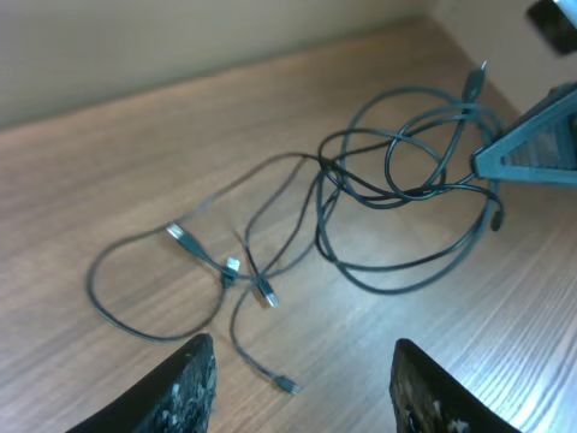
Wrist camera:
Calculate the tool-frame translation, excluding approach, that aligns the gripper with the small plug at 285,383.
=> left by 2.3 cm, down by 25.7 cm
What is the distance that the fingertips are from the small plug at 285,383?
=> 33.6 cm
